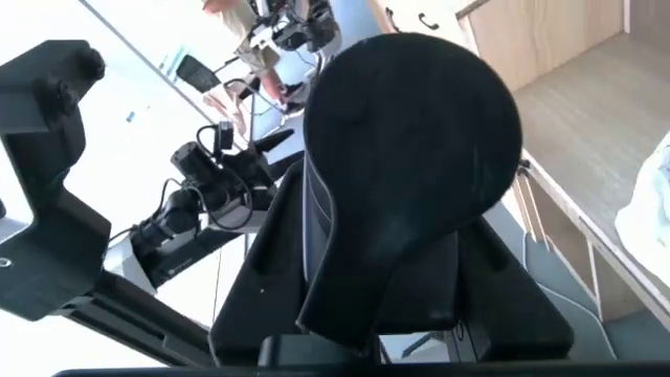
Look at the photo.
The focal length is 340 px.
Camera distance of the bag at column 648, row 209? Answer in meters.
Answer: 0.463 meters.
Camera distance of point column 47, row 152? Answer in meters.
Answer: 0.219 meters.
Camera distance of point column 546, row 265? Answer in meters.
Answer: 1.188 meters.
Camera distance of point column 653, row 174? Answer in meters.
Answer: 0.477 meters.
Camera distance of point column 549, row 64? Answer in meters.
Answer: 0.794 meters.
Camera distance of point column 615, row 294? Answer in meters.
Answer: 0.914 meters.
